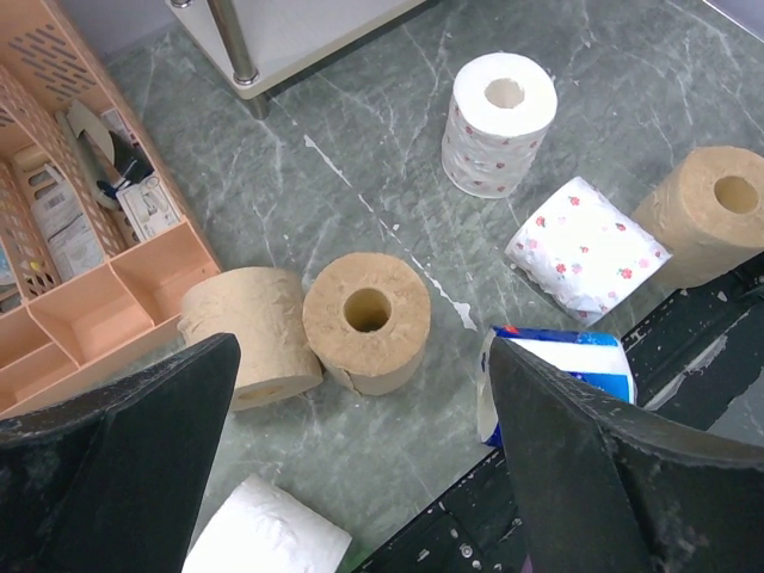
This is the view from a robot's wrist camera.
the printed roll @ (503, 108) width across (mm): 99
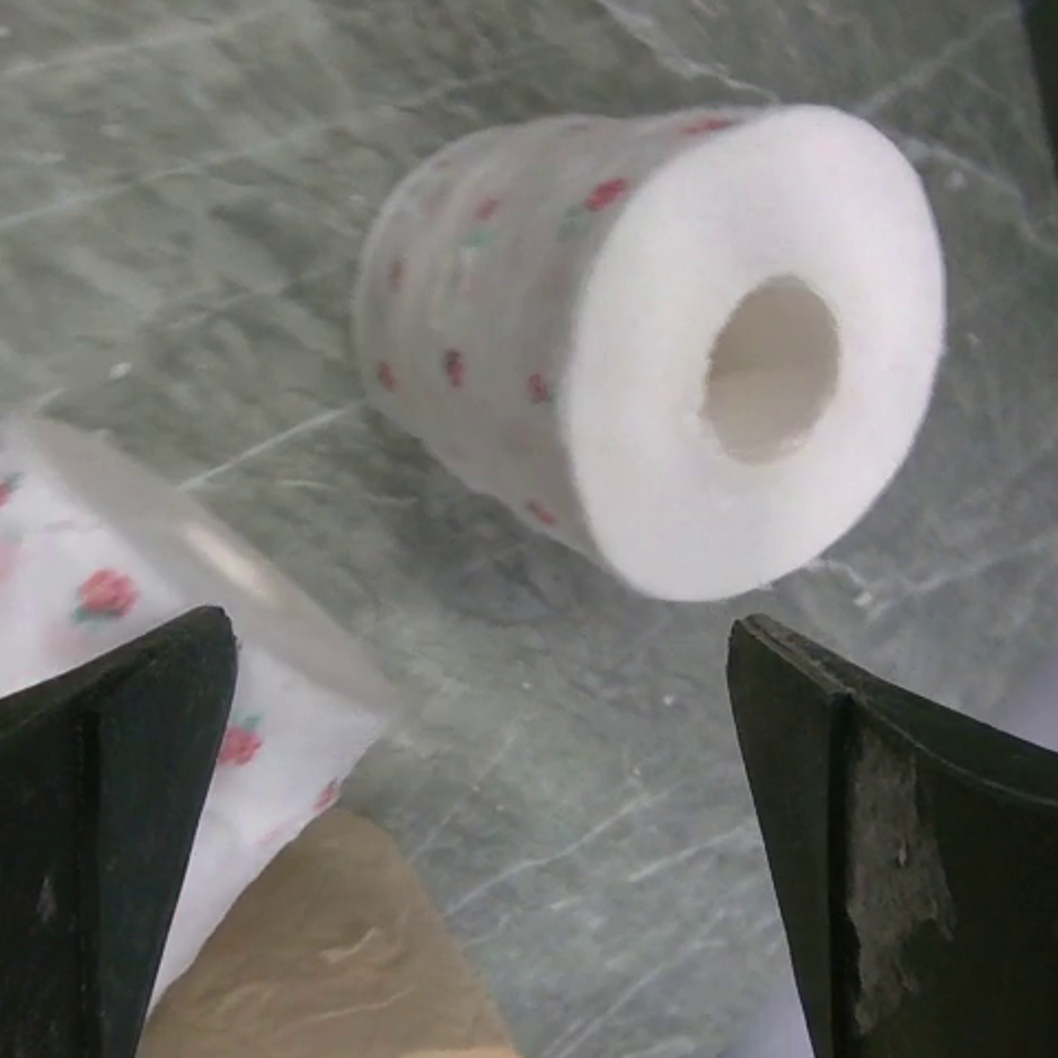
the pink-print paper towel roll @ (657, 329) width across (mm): 100
